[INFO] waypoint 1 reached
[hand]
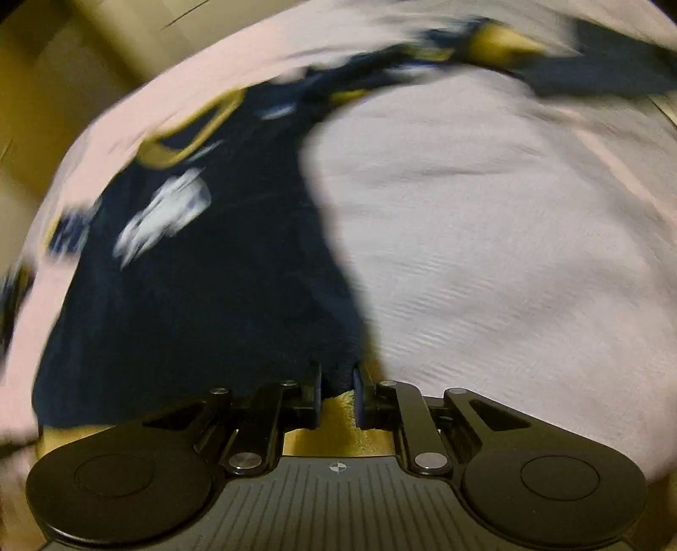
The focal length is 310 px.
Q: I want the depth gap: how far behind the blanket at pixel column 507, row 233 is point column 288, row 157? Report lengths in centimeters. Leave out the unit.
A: 8.4
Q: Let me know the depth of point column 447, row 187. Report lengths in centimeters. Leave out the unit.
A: 17.0
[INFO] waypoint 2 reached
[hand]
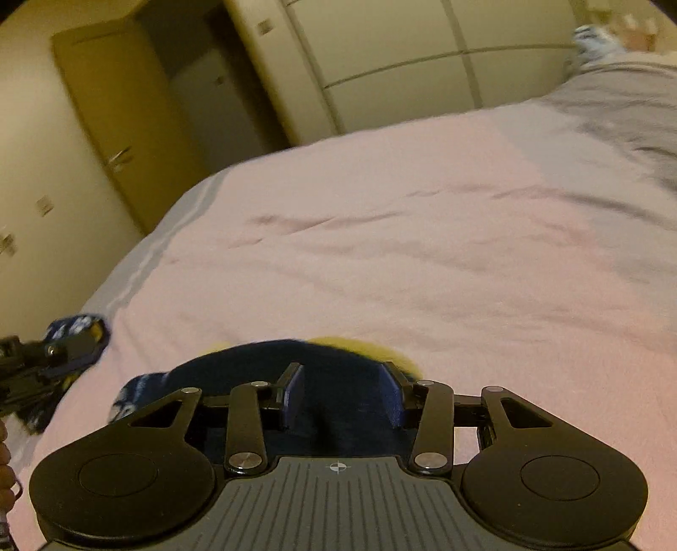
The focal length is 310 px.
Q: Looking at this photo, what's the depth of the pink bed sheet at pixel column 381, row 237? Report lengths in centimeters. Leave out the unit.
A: 42.6
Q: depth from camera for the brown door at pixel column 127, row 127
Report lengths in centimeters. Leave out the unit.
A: 141.5
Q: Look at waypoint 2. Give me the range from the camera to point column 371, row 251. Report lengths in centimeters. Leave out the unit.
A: 41.0
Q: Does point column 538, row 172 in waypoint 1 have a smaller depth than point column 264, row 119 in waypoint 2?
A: yes
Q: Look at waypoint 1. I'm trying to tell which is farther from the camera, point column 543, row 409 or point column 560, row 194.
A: point column 560, row 194
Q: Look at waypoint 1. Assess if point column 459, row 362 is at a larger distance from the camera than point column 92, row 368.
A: no
